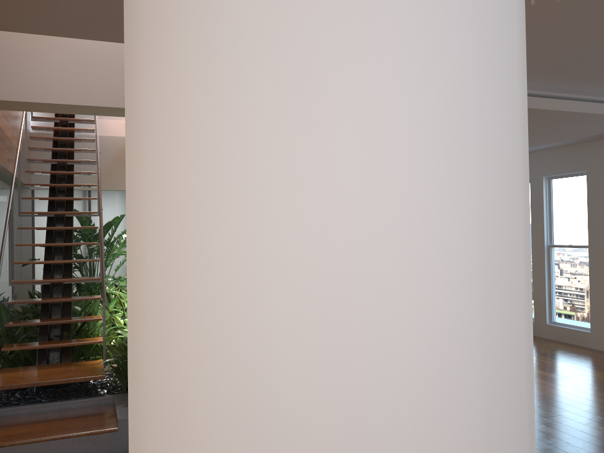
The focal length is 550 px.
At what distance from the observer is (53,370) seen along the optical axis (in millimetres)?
4309

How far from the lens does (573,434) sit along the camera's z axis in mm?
4248

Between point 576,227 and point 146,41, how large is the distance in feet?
26.9

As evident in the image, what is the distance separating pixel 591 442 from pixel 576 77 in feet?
8.88

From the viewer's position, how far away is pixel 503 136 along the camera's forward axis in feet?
1.19

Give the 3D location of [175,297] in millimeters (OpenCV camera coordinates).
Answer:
(-81, 46, 351)

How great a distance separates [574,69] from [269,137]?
422 cm

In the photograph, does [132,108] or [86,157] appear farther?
[86,157]

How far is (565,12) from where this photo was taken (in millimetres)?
2875

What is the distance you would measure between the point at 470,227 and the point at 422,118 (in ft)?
0.24

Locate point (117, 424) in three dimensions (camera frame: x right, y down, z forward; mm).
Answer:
(-1243, 1332, 3701)

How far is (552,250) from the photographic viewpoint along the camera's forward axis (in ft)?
26.1

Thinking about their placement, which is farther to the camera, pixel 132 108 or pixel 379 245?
pixel 132 108

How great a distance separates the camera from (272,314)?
0.32 m

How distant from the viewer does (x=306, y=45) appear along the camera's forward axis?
32cm

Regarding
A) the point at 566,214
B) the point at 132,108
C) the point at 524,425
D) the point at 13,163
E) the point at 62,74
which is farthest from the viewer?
the point at 566,214

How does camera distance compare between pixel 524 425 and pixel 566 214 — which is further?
pixel 566 214

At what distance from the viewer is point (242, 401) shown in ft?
1.07

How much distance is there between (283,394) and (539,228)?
8.49m

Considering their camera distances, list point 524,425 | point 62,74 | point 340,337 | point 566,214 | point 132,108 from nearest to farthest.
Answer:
1. point 340,337
2. point 524,425
3. point 132,108
4. point 62,74
5. point 566,214

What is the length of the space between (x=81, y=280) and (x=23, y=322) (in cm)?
64

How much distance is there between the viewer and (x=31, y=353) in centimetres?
473

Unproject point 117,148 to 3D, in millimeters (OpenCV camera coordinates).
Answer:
(-2796, -1188, 8330)
